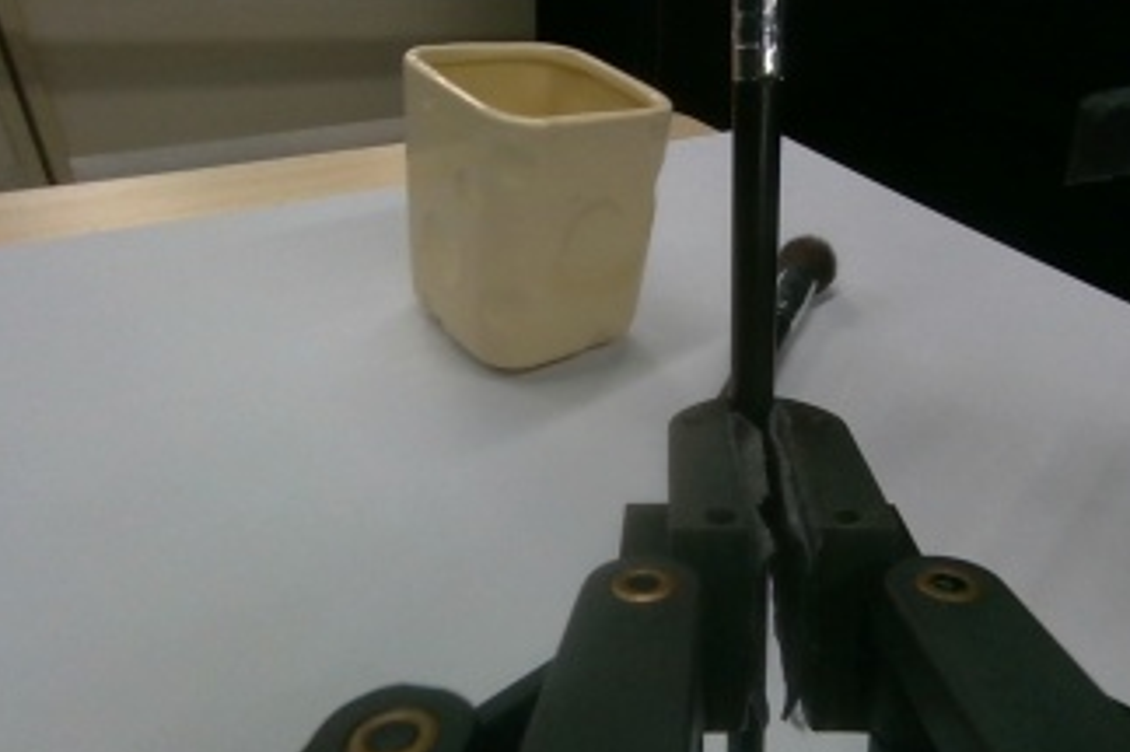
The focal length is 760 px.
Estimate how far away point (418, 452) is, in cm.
27.3
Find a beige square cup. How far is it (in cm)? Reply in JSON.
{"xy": [537, 131], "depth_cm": 24.9}
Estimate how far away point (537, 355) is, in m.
0.31
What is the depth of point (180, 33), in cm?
123.5
